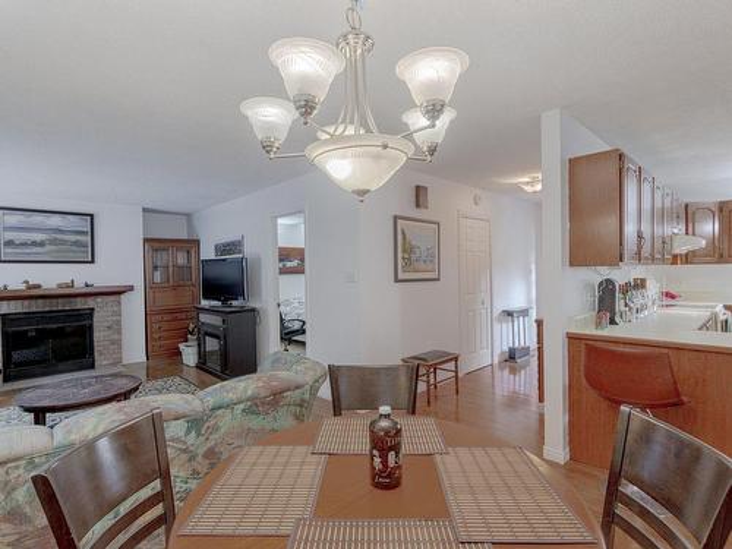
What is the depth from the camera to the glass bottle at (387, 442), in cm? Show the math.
Opposite edges: (385, 405), (385, 489)
Physical size across the line of sight ~ 23.0 cm
Size in pixels = 489 - 405 = 84 px
Focal length ~ 410 px
Distance = focal length * physical size / size in pixels = 410 * 23.0 / 84 = 112.3 cm
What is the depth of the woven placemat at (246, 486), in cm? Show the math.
Opposite edges: (179, 532), (324, 455)
Physical size across the line of sight ~ 43.4 cm
Size in pixels = sqrt((324 - 179)**2 + (532 - 455)**2) = 164 px
Distance = focal length * physical size / size in pixels = 410 * 43.4 / 164 = 108.5 cm
